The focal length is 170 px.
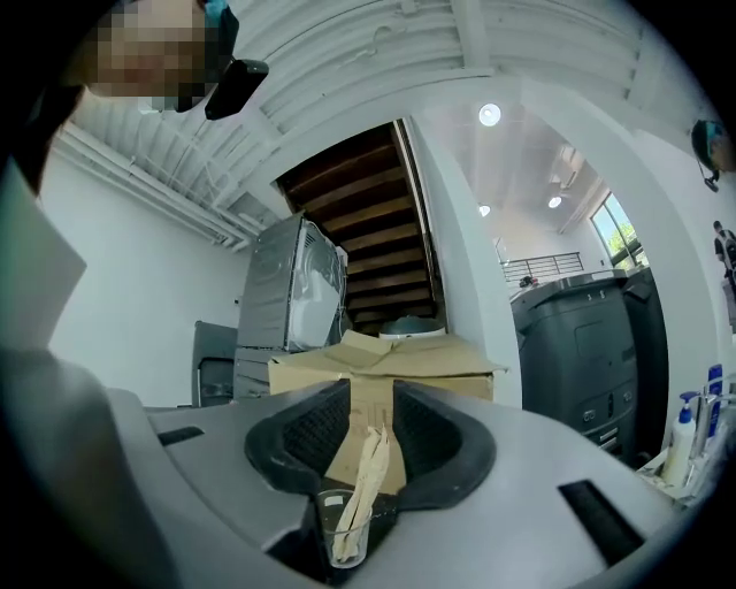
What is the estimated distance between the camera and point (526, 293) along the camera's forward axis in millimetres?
544

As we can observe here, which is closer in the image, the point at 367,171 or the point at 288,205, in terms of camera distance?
the point at 367,171

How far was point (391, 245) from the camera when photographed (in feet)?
5.932

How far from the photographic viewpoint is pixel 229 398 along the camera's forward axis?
162.0 centimetres

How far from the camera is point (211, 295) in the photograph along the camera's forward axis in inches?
71.00

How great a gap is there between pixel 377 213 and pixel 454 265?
3.406 feet

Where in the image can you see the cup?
(342,537)

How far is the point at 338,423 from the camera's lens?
0.086 m

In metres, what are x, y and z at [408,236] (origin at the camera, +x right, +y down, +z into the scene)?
(0.380, -0.582, 1.648)

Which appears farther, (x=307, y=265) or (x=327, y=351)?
(x=307, y=265)

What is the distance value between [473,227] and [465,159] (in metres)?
3.771

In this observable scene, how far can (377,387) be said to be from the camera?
0.885 ft

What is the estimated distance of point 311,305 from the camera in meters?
0.900

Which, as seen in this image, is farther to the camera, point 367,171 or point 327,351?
point 367,171

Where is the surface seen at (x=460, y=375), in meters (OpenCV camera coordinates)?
(0.135, 0.120, 0.229)

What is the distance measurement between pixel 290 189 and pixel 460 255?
176.3 centimetres

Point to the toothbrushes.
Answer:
(370, 475)

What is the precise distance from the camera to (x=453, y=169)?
62.0 cm

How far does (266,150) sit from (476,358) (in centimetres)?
186.5
